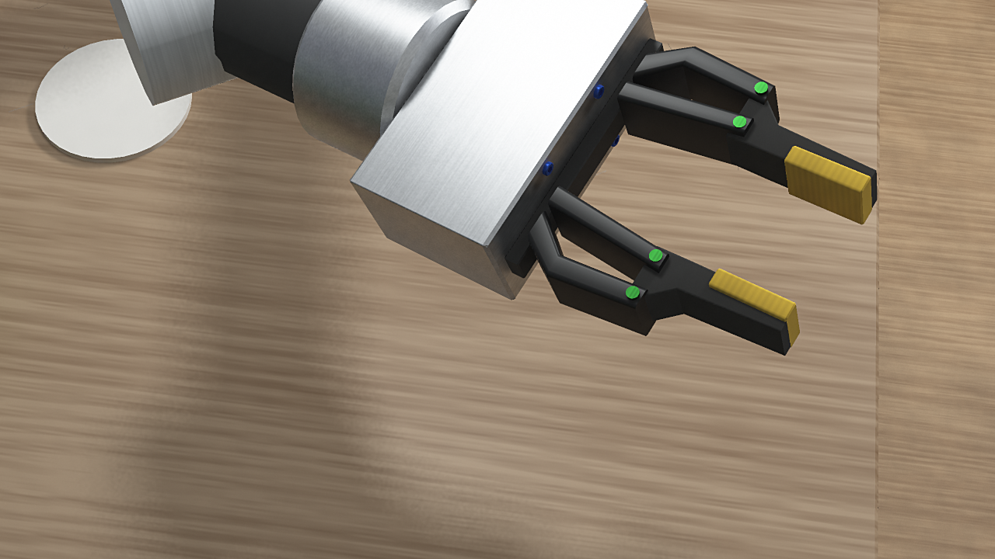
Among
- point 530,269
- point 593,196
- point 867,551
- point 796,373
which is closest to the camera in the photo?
point 530,269

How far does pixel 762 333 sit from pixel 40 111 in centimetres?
53.9

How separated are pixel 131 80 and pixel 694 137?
0.468 metres

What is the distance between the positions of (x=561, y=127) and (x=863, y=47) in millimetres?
458

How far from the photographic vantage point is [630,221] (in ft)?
2.792

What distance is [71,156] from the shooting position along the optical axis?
870 millimetres

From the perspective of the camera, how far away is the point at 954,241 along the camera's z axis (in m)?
1.741

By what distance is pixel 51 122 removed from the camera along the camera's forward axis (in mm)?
879

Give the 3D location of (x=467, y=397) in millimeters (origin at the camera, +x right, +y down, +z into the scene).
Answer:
(-16, 61, 790)

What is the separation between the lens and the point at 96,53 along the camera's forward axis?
90.8 cm

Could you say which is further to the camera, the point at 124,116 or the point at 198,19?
the point at 124,116

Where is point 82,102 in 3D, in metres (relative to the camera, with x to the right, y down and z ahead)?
(-0.243, -0.104, 0.887)

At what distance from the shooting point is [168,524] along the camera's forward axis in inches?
29.51

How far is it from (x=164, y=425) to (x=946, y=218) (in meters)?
1.208

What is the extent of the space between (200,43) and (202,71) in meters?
0.013

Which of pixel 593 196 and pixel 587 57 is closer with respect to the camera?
pixel 587 57

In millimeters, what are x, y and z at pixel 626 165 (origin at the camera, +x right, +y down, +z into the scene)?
(74, -65, 872)

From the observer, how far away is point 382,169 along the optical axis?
1.739 ft

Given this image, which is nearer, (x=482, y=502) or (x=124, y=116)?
(x=482, y=502)

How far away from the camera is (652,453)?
77.4 centimetres

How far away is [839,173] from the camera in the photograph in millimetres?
499

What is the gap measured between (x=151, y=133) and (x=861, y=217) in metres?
0.492

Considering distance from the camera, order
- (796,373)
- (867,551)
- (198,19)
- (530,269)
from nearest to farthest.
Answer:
(530,269), (198,19), (867,551), (796,373)
